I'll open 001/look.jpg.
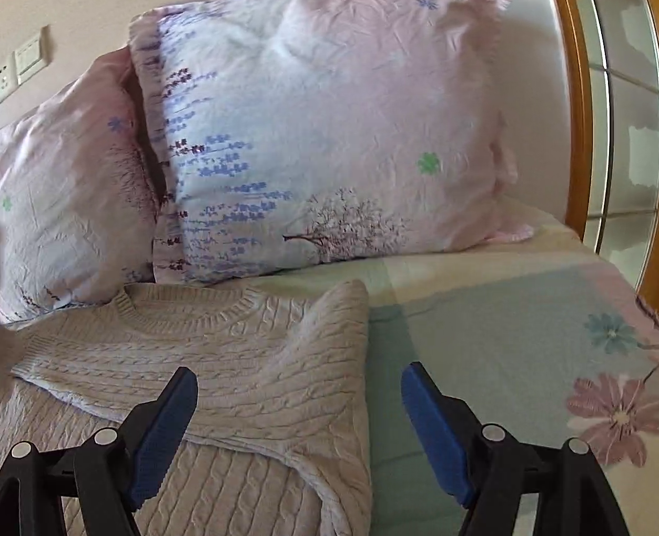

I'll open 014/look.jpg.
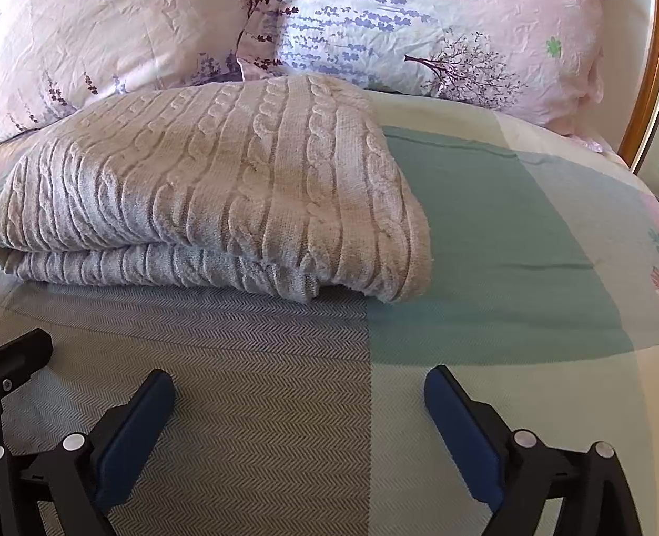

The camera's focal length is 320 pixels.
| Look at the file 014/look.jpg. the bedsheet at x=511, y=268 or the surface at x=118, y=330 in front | The surface at x=118, y=330 |
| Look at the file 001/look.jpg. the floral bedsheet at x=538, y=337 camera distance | 24.6 cm |
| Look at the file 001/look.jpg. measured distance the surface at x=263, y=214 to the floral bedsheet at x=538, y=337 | 30.8 cm |
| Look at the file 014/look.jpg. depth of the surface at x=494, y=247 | 17.9 cm |
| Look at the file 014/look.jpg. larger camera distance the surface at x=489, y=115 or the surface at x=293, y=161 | The surface at x=489, y=115 |
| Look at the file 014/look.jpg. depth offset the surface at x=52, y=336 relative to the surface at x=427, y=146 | -14.4 cm |
